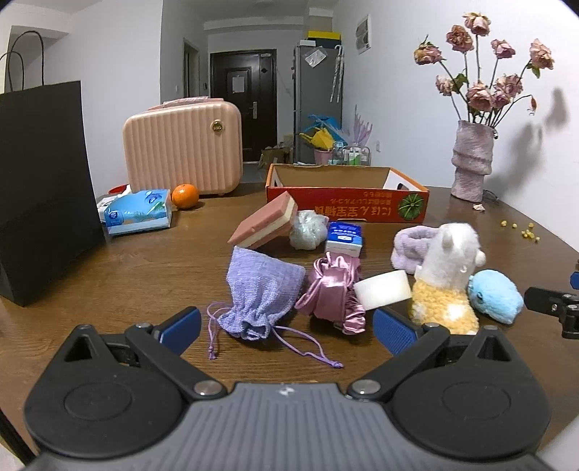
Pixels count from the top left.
Question: To keep a tool well away from the plush at [493, 295], on which side of the lilac woven cloth pouch at [266, 285] should it wait, left or right in the image?
Answer: left

Question: If you cut the photo vertically between the lilac woven cloth pouch at [266, 285] and the plush at [493, 295], would the plush at [493, 295] be on the right-hand piece?
Answer: yes

Question: With x increasing rightward, is the step dx from the image centre to the pink suitcase at [173, 146] positive?
Answer: no

